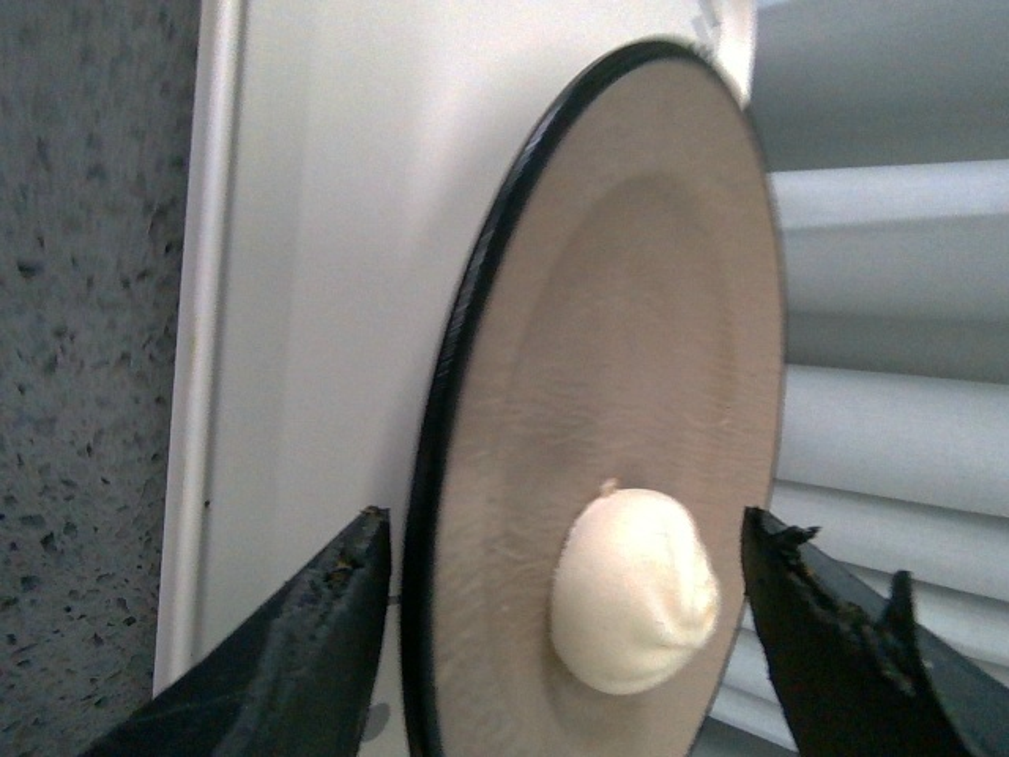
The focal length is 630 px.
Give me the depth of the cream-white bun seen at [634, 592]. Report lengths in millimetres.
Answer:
Depth: 161 millimetres.
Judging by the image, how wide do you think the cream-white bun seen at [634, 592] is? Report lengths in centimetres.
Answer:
Around 4.7 centimetres across.
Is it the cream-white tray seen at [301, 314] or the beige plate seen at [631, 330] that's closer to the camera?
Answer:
It looks like the cream-white tray is nearer.
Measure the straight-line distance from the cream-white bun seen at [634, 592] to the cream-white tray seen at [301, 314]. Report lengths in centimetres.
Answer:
The distance is about 10.6 centimetres.
